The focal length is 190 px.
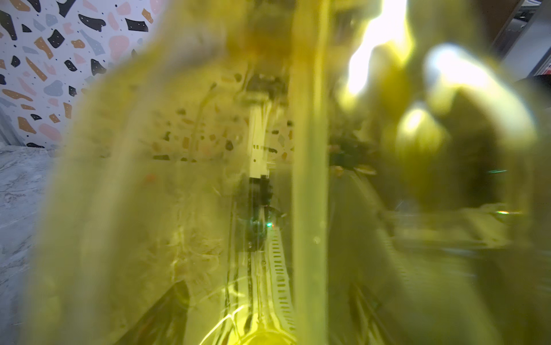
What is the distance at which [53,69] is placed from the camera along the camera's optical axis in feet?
1.80

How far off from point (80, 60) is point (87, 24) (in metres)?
0.10

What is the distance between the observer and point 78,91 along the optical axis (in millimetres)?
589

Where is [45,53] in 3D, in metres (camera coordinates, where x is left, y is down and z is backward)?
(0.620, -0.325, -0.528)

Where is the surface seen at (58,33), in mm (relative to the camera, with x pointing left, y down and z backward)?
(563, -363, -508)

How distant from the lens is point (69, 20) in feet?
1.64

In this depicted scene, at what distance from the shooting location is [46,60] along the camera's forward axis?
0.54 metres

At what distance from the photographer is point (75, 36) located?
518 mm

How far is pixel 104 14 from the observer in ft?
1.65

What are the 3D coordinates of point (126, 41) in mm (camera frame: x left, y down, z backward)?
(408, -364, -539)

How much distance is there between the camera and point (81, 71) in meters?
0.56

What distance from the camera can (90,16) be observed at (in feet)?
1.64

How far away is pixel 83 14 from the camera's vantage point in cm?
49.6
